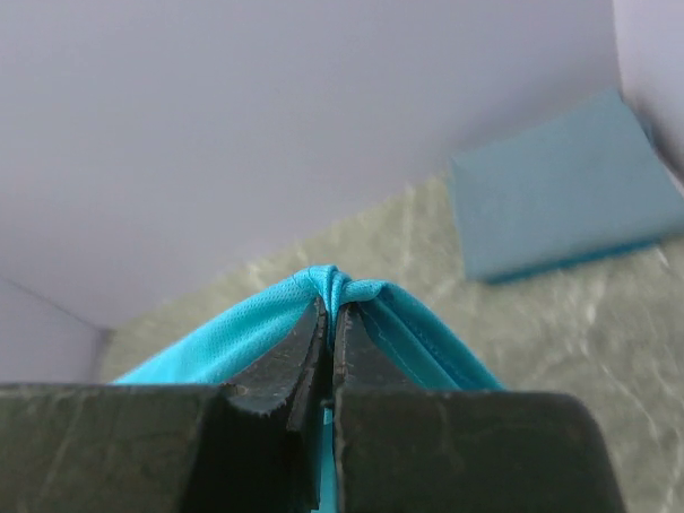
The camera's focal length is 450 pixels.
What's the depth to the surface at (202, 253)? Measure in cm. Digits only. 90.2
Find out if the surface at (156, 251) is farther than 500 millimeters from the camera yes
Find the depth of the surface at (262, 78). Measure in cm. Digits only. 63.0
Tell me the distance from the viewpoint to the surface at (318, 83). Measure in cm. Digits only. 64.1
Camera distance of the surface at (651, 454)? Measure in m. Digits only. 0.418
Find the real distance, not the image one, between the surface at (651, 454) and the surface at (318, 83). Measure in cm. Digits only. 59.6
